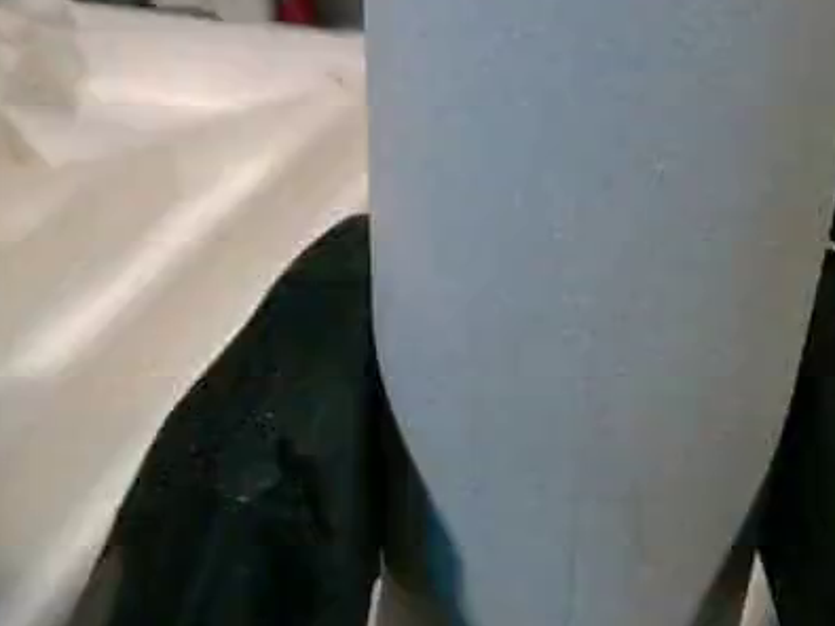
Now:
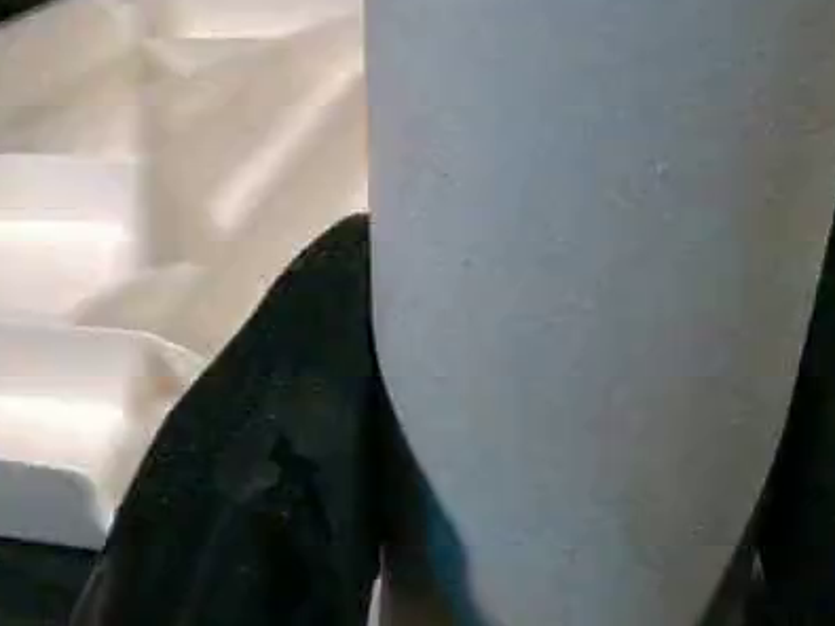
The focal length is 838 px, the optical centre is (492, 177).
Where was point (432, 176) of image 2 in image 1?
moved
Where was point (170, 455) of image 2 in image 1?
on the gripper
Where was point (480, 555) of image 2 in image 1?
moved
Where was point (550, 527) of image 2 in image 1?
moved
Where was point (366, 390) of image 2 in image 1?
on the gripper
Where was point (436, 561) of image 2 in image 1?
on the gripper
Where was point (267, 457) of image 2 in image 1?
on the gripper
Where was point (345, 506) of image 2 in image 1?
on the gripper
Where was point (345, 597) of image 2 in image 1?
on the gripper
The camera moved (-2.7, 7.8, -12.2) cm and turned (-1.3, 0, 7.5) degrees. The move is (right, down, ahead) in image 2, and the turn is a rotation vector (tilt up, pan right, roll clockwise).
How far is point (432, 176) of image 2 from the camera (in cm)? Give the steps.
Match in image 1: it moved, so can't triangulate
Depth by eye ≈ 6.5 cm
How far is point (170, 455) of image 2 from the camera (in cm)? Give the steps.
Match in image 1: it moves with the camera, so can't triangulate
Depth by eye ≈ 6.1 cm
